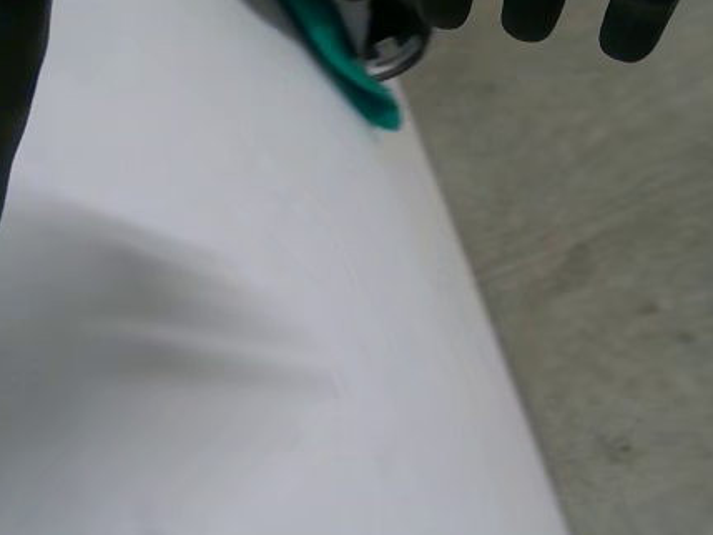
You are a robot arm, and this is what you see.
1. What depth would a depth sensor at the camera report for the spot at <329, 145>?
Around 50.5 centimetres
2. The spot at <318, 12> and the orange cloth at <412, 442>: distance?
I'd need a view that shows the orange cloth, and this one doesn't.
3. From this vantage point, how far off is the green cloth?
Around 54.8 centimetres
